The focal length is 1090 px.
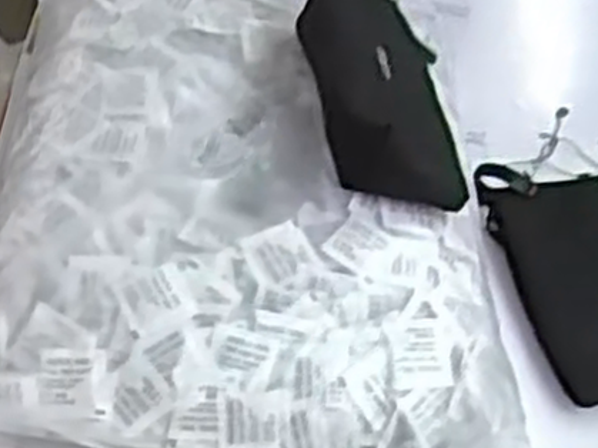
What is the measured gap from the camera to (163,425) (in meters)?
0.654

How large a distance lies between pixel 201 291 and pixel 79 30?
0.288 meters

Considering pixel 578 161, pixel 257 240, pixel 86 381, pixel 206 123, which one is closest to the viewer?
pixel 86 381

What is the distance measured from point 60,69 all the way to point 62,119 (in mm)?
60

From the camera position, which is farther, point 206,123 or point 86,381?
point 206,123

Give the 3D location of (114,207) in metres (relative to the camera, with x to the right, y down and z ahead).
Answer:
(-0.120, -0.012, 0.712)

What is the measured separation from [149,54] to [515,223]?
1.062 feet

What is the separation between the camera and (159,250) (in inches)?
26.89

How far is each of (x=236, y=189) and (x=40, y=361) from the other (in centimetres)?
17.9

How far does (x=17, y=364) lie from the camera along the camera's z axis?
645 millimetres

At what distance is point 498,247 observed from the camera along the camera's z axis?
0.919m

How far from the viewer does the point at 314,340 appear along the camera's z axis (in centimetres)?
67.4

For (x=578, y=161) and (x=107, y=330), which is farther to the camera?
(x=578, y=161)

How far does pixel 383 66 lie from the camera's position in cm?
79.3

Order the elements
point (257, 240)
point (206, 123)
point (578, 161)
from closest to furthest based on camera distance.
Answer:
point (257, 240), point (206, 123), point (578, 161)

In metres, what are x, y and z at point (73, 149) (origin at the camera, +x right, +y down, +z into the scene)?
(-0.155, -0.053, 0.749)

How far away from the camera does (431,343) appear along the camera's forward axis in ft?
2.276

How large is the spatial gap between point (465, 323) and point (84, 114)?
29.9cm

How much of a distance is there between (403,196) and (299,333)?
0.137 metres

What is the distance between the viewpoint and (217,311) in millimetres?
666

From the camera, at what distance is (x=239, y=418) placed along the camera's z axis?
2.150ft

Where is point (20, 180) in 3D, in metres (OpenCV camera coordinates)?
(-0.192, -0.032, 0.744)

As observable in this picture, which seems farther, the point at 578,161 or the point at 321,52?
the point at 578,161
